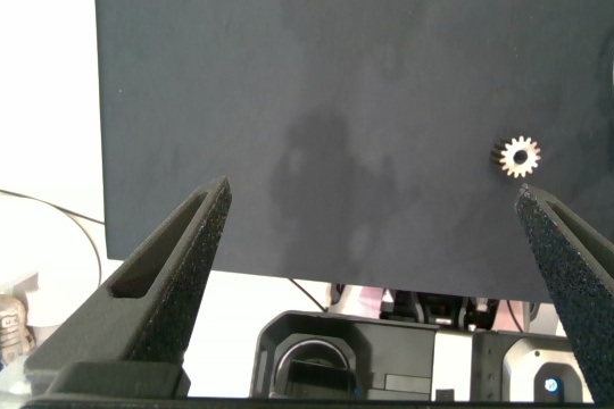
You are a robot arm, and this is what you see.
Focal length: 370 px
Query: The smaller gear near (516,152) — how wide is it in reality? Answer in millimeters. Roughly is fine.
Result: 44
